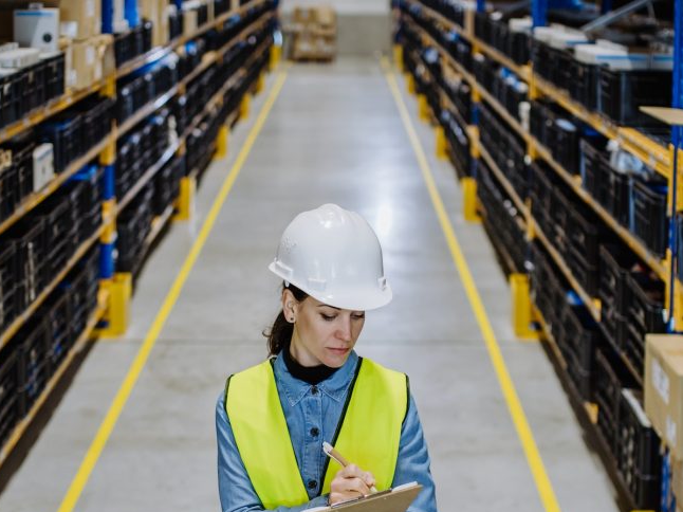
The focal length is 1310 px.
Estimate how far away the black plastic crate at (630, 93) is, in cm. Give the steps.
Edges: (597, 98), (671, 98)
True size ≈ 36.1 cm
Size in pixels = 671 − 597 = 74 px
Depth = focal length × true size / size in pixels = 1310 × 36.1 / 74 = 639.1 cm
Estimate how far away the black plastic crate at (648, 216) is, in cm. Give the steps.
Edges: (660, 176), (660, 258)
True size ≈ 36.0 cm
Size in pixels = 258 − 176 = 82 px
Depth = focal length × true size / size in pixels = 1310 × 36.0 / 82 = 575.1 cm
